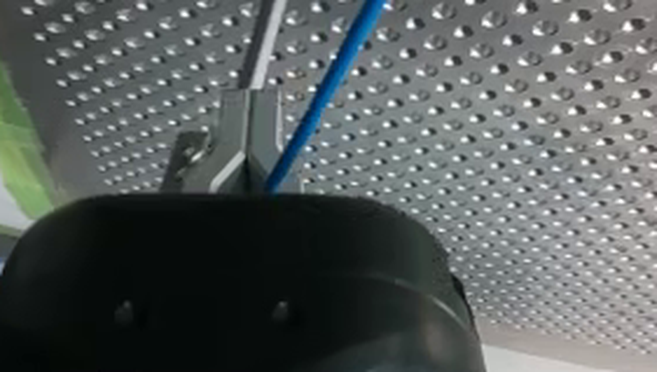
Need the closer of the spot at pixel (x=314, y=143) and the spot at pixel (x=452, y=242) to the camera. The spot at pixel (x=314, y=143), I think.
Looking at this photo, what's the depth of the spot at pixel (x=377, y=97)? It's roughly 34 cm from the lens.
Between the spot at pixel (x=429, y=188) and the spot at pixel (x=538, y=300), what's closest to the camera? The closer one is the spot at pixel (x=429, y=188).
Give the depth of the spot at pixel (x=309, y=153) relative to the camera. It's about 41 cm away.
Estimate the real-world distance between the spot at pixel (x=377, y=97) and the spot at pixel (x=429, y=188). That's roughly 9 cm.
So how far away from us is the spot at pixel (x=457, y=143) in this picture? Close to 37 cm.
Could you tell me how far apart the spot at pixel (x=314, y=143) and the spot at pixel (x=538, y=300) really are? About 24 cm, straight-line.
